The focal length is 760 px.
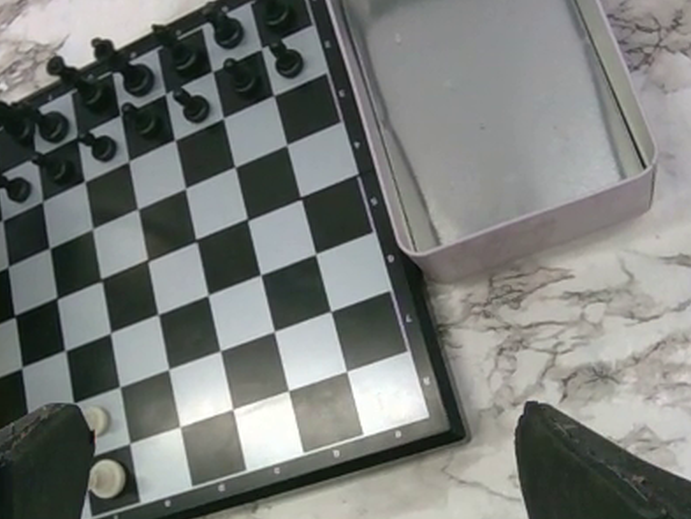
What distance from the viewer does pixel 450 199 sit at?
0.39 meters

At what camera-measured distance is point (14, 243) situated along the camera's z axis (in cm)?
45.8

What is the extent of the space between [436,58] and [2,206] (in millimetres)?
275

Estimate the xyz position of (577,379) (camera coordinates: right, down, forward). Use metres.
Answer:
(0.106, 0.055, 0.347)

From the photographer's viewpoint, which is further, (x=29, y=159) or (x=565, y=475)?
(x=29, y=159)

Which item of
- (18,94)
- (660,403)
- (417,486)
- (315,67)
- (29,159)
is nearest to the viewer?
(660,403)

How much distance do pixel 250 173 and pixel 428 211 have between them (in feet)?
0.32

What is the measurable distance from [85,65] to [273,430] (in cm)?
25.9

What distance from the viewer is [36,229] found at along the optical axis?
45.5 centimetres

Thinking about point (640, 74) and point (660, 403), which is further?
point (640, 74)

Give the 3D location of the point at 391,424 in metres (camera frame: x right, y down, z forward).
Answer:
(0.021, 0.078, 0.353)

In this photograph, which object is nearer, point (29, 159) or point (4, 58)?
point (29, 159)

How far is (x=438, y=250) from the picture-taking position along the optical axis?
1.100 ft

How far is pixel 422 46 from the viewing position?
418 mm

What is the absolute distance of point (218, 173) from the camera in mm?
421

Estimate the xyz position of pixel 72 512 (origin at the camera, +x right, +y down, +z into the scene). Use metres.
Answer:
(-0.050, 0.047, 0.136)

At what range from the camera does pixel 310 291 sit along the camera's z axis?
384mm

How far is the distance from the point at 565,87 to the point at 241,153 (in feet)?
0.56

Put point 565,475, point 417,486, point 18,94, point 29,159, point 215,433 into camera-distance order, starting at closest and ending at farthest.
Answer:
point 565,475
point 417,486
point 215,433
point 29,159
point 18,94

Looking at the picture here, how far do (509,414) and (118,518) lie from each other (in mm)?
207

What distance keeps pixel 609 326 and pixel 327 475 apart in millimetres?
148

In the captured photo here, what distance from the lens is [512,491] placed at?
34.2cm

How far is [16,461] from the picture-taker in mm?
112
